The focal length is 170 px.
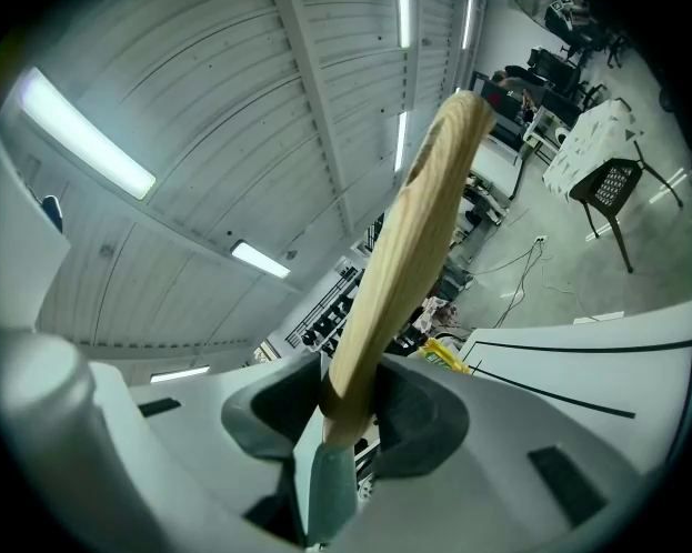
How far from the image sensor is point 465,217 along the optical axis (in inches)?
156.75

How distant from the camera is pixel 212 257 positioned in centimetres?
149.5

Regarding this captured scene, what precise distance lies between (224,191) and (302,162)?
1.009 m

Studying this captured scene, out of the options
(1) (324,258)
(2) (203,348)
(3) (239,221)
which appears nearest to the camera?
(3) (239,221)

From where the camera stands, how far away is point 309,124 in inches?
58.95

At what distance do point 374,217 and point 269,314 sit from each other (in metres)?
3.530

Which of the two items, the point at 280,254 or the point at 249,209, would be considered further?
the point at 280,254

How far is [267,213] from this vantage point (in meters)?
1.982

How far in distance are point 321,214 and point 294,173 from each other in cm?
83.9

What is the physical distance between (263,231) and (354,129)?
199.9cm

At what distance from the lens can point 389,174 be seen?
141.59 inches

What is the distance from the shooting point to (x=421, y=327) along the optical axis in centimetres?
158.5

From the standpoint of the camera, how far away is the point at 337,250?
3.973 meters

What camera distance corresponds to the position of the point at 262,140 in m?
1.283

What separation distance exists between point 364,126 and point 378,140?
0.543m

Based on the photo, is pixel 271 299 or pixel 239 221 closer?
pixel 239 221

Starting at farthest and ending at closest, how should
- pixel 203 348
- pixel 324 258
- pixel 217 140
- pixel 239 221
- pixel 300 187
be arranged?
1. pixel 324 258
2. pixel 203 348
3. pixel 300 187
4. pixel 239 221
5. pixel 217 140

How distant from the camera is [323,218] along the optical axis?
3.002 meters

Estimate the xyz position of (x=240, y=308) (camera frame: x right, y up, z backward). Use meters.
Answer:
(-1.921, -0.585, -2.741)

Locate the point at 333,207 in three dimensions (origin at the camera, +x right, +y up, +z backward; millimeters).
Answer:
(-228, 1302, -2994)

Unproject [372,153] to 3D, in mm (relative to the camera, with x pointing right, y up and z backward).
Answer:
(496, 2262, -2655)

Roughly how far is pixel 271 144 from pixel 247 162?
320mm

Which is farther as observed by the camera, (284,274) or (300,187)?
(284,274)
